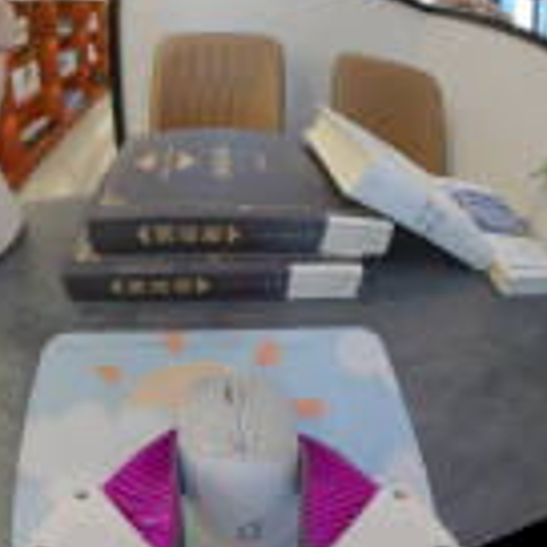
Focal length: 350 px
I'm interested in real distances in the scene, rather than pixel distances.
**Question:** What is the direct line distance between the spot at pixel (516,291) and the spot at pixel (319,66)? Roughly is fine.
**Answer:** ~109 cm

**Question:** Estimate depth: the spot at pixel (235,146). Roughly is fine.
**Answer:** ~34 cm

**Question:** I want to know how far the spot at pixel (295,351) is from the spot at pixel (82,162). Roughly is fine.
**Answer:** ~273 cm

**Question:** From the spot at pixel (235,146), how far is the spot at pixel (110,347)? Roughly is fine.
**Answer:** ~22 cm

**Question:** Where along the depth axis is the spot at pixel (183,339), counting from the camera? Roughly is fine.
**Answer:** ~24 cm

**Question:** Distance from camera: which is greater, the spot at pixel (319,66) or the spot at pixel (110,347)?
**Answer:** the spot at pixel (319,66)

**Question:** distance from camera to the spot at pixel (82,162)? Roughly is fine.
**Answer:** ~234 cm

**Question:** Tell me how far into the scene the spot at pixel (295,351) sits, measured from the camera. Roughly is fine.
**Answer:** ~25 cm

